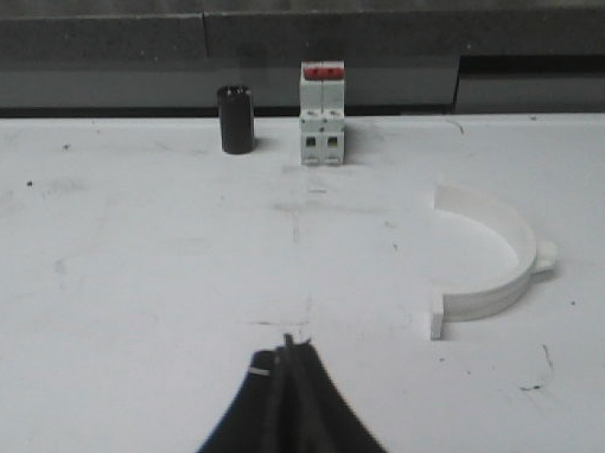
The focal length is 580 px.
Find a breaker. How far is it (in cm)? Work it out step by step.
Position in the image: (323, 80)
Endpoints: (322, 62), (322, 163)
Size in pixels = 163 - 62 = 101 px
Actual size ≈ 8.0 cm
Depth = focal length × actual size / size in pixels = 580 × 8.0 / 101 = 45.9 cm
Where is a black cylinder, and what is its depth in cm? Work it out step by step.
Position in the image: (234, 99)
Endpoints: (233, 85), (239, 154)
Size in pixels = √((239 - 233)² + (154 - 85)²) = 69 px
Actual size ≈ 5.7 cm
Depth = focal length × actual size / size in pixels = 580 × 5.7 / 69 = 47.9 cm
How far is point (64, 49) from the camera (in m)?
0.529
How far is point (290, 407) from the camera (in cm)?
8.9
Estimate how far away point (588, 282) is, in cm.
35.6
